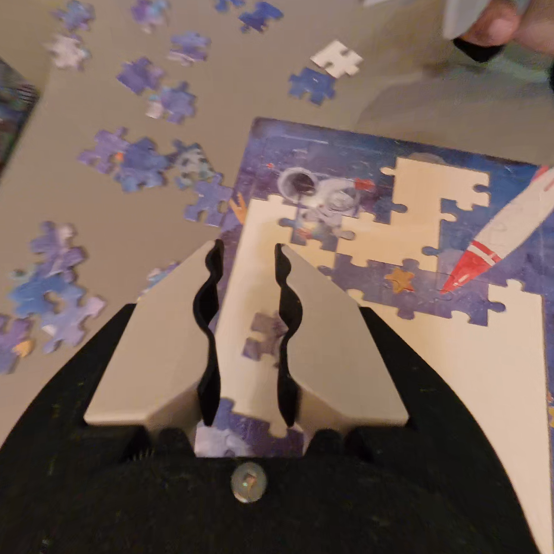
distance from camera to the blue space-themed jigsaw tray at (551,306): 193 mm
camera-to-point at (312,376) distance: 74 mm
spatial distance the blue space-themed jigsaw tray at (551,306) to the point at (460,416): 176 mm
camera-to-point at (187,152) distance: 215 mm
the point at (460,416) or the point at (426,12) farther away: The point at (426,12)
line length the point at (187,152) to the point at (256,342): 145 mm
